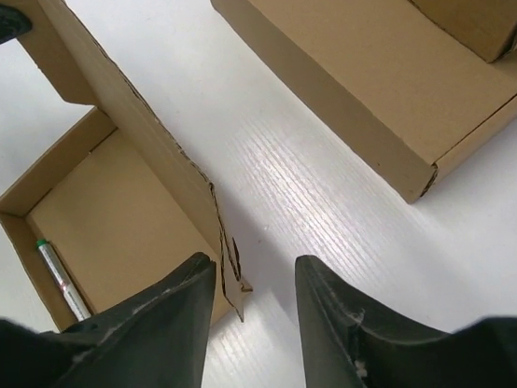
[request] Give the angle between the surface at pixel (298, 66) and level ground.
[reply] 82°
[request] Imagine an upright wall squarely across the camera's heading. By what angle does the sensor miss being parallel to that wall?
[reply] 69°
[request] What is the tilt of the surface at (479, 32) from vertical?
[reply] 5°
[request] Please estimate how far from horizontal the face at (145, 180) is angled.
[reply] 1°
